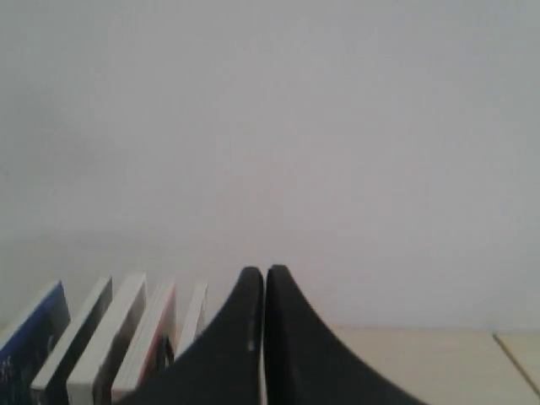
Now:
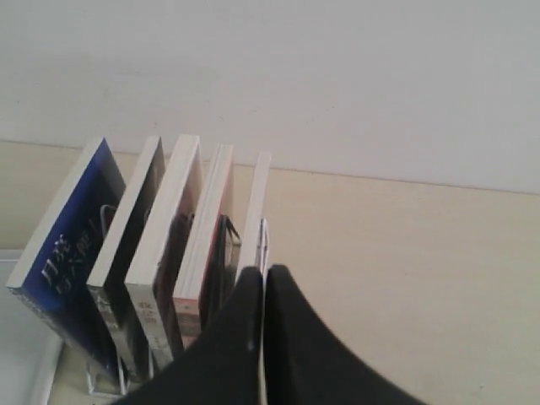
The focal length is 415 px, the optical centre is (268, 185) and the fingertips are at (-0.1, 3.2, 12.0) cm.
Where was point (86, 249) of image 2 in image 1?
[28, 380]
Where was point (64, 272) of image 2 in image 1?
[5, 396]
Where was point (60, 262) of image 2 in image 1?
[3, 384]
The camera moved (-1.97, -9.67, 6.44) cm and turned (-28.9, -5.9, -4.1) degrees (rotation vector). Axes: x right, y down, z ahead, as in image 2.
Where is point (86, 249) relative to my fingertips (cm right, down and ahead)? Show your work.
Same point in image 1: (28, 380)
Lens distortion: small
Without the rotation = (28, 380) rotated by (28.9, 5.9, 4.1) degrees = (95, 141)
Shift in y = 141 - 249 = -108 px
Pixels from centre = 141 - 185 = -44 px
Depth = (focal length * move down - pixels from centre * move ahead) / shift = (415 * (-9.67) - (-44) * 6.44) / (-108) = (-4013.05 - (-283.36)) / (-108) = -3729.69 / (-108) = 34.5 cm
Right of the camera = (x - centre x) * depth / focal length = (86 - 268) * 34.5 / 415 = -15.1 cm
Down from the camera = (y - centre y) * depth / focal length = (249 - 185) * 34.5 / 415 = 5.3 cm
From the fingertips = (right, down, depth) - fingertips = (-15.1, 5.3, 34.5) - (-0.1, 3.2, 12.0) = (-15.0, 2.1, 22.5) cm
Between the fingers? no
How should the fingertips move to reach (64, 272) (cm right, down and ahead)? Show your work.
Same point in image 1: (5, 396)
Lens distortion: too large to triangulate
Estimated depth: about 31.4 cm
Right of the camera = (x - centre x) * depth / focal length = (64 - 268) * 31.4 / 415 = -15.4 cm
Down from the camera = (y - centre y) * depth / focal length = (272 - 185) * 31.4 / 415 = 6.6 cm
From the fingertips = (right, down, depth) - fingertips = (-15.4, 6.6, 31.4) - (-0.1, 3.2, 12.0) = (-15.3, 3.4, 19.4) cm
Between the fingers? no
